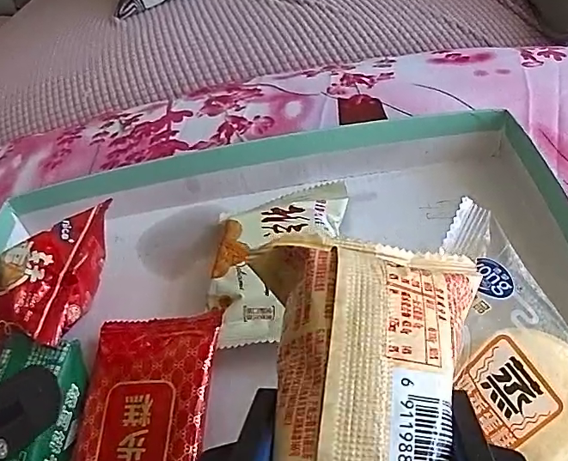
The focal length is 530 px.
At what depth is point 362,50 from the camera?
1.302 feet

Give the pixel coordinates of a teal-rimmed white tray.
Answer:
(552, 183)

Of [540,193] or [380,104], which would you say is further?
[380,104]

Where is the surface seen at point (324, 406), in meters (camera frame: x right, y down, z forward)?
(0.007, 0.033, 0.097)

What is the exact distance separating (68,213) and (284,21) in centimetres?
25.0

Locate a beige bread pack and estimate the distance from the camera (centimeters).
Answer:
(375,415), 9.6 centimeters

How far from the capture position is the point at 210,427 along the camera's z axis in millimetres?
193

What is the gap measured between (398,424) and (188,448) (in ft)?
0.34

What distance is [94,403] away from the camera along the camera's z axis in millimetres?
196

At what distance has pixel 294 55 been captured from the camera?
0.40 m

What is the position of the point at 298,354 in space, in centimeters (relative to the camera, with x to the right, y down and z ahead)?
(0.3, 2.6, 10.8)

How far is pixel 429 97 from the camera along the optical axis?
0.32m

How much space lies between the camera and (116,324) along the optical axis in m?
0.22

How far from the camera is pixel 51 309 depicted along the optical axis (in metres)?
0.20

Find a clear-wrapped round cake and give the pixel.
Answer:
(527,390)

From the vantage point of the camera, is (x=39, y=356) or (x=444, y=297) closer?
(x=444, y=297)

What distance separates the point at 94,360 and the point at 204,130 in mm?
165

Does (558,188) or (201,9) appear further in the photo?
(201,9)

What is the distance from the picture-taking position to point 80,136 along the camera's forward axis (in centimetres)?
36.4

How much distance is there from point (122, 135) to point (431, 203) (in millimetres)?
216

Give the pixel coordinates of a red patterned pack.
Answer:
(143,415)
